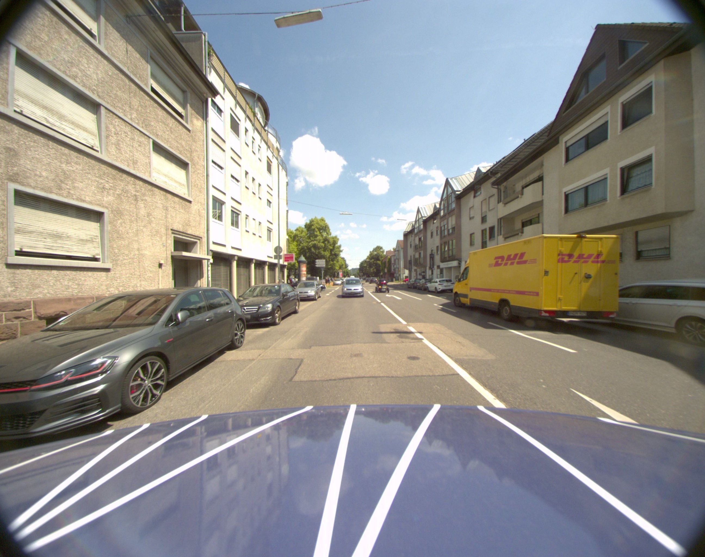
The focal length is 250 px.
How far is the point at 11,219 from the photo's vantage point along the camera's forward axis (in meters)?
5.18

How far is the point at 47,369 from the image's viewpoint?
8.18 feet

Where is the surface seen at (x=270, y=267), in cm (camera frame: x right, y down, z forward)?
(-723, -116, 2146)

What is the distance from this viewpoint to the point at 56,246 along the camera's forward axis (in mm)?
5924

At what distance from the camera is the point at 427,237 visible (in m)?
40.3

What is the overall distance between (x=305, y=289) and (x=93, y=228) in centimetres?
1160

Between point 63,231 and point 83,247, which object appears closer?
point 63,231

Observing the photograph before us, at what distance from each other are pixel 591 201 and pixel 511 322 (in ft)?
31.4

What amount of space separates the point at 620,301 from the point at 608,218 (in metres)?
7.01

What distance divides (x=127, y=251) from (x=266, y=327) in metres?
4.83

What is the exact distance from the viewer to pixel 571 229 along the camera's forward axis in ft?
43.2

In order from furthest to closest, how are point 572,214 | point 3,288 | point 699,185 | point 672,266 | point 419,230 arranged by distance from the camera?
point 419,230 → point 572,214 → point 672,266 → point 699,185 → point 3,288

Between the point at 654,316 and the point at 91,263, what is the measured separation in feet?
49.4

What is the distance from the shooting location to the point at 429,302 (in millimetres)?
16001

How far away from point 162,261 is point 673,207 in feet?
60.8

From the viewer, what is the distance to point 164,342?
137 inches

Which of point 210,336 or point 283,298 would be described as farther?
point 283,298

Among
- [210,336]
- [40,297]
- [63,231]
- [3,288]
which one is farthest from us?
[63,231]

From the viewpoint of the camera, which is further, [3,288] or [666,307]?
[666,307]

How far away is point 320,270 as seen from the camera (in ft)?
203

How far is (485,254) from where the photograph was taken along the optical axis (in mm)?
9820

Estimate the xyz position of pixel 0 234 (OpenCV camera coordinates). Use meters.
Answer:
(-7.02, -0.93, 4.92)

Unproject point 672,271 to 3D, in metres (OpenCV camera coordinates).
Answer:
(11.99, -0.38, 9.31)
